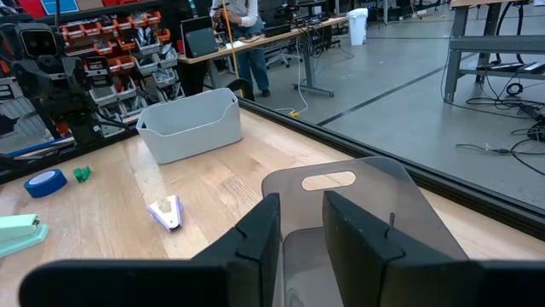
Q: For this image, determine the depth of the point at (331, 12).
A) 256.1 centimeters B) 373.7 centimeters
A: B)
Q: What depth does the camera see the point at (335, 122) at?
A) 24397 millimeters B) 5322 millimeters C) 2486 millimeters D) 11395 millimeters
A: C)
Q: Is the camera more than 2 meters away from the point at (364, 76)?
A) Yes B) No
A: A)
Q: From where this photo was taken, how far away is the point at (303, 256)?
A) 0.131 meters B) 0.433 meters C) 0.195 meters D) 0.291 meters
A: D)
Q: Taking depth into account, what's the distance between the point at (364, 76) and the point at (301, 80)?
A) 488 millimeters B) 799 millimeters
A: B)
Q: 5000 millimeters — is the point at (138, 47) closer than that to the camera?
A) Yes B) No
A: A)
